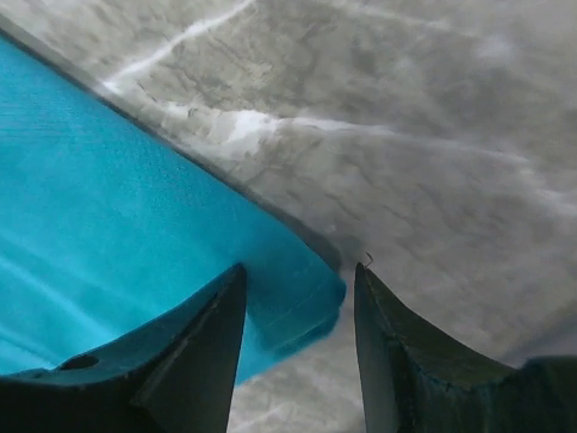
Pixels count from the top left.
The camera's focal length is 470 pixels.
Input: How much farther from the viewer is the surface at (130, 232) than the surface at (398, 72)?
(A) 2.5 cm
(B) 3.8 cm
Output: A
Input: the surface at (217, 322) or the surface at (166, 286) nearer to camera
(A) the surface at (217, 322)
(B) the surface at (166, 286)
Output: A
Input: What is the distance between the camera and the surface at (384, 177)?
(A) 13.4 cm
(B) 7.7 cm
Output: A
Input: What depth would a depth sensor at the camera report for the surface at (163, 189)?
(A) 13.3 cm
(B) 7.0 cm
Output: A
Input: Is the surface at (312, 57) in excess of 20 cm from the lens?
(A) Yes
(B) No
Output: B
